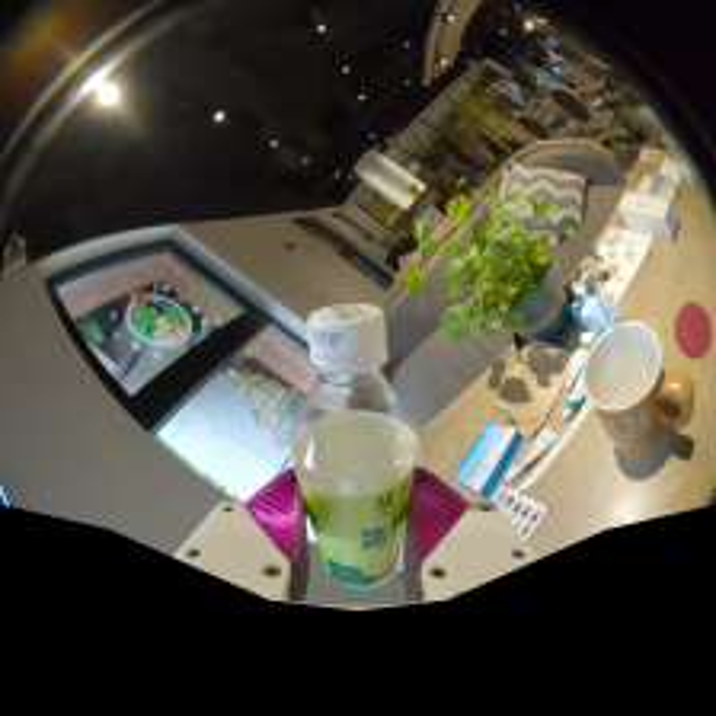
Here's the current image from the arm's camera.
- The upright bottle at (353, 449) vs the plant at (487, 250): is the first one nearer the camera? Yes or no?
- Yes
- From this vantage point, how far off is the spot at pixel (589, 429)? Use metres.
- Approximately 0.247m
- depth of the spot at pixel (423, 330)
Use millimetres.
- Approximately 1432mm
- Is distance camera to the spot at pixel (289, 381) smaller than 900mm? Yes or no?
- No
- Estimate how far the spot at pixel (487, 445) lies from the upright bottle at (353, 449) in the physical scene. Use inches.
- Approximately 13.9in
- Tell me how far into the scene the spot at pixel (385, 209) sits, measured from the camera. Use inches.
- Approximately 220.5in
